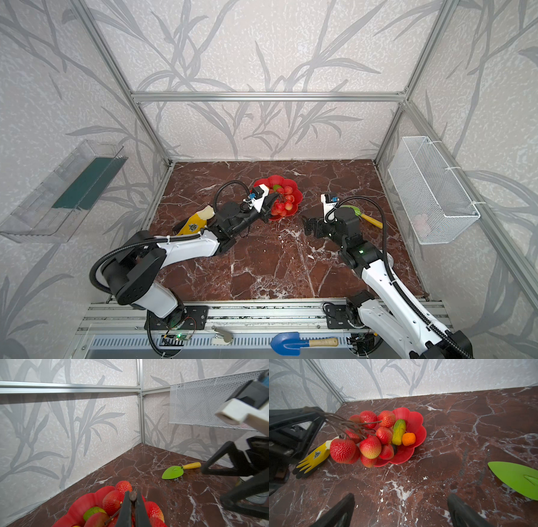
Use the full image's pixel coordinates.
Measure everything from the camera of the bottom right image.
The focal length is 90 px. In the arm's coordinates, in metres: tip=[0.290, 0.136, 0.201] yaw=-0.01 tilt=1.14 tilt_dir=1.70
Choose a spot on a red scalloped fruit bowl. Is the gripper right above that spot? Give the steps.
Red scalloped fruit bowl: pixel (415, 420)
Where the gripper would land: (421, 511)
Gap right in the image ~ 0.024 m (measured in the arm's xy plane; from this camera angle, the point appears left of the landing spot)
Gap up in the image ~ 0.273 m
Image right, in the arm's axes = (cos(yaw), sin(yaw)) = (cos(-0.01), sin(-0.01)) = (1.000, -0.010)
Image up, in the arm's axes = (-sin(yaw), cos(yaw)) = (0.010, 1.000)
Move = gap right * image right + gap up * image up = 0.024 * (1.000, -0.010) + 0.273 * (0.010, 1.000) = (0.027, 0.273) m
New position = tip + move = (0.290, 0.136) + (0.027, 0.273) = (0.317, 0.409) m
Length of the move = sqrt(0.027**2 + 0.273**2) = 0.274 m
Lined up (within 0.02 m)? 0.274 >= 0.02, so no
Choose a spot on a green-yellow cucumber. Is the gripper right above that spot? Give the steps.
Green-yellow cucumber: pixel (399, 432)
Where the gripper would land: (421, 511)
Gap right in the image ~ -0.041 m
Gap up in the image ~ 0.224 m
Image right, in the arm's axes = (cos(yaw), sin(yaw)) = (cos(-0.01), sin(-0.01)) = (1.000, -0.010)
Image up, in the arm's axes = (-sin(yaw), cos(yaw)) = (0.010, 1.000)
Move = gap right * image right + gap up * image up = -0.041 * (1.000, -0.010) + 0.224 * (0.010, 1.000) = (-0.039, 0.224) m
New position = tip + move = (0.290, 0.136) + (-0.039, 0.224) = (0.251, 0.360) m
Length of the move = sqrt((-0.039)**2 + 0.224**2) = 0.227 m
Lined up (within 0.02 m)? 0.227 >= 0.02, so no
